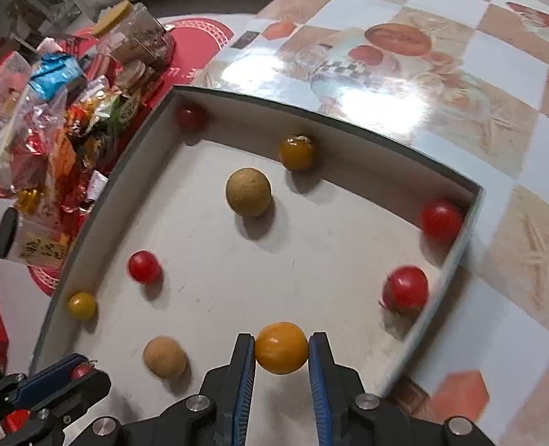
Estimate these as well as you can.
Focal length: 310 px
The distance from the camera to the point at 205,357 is 16.3 centimeters.
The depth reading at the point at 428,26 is 19.2 centimeters.
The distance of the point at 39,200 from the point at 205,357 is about 65.0 centimeters.
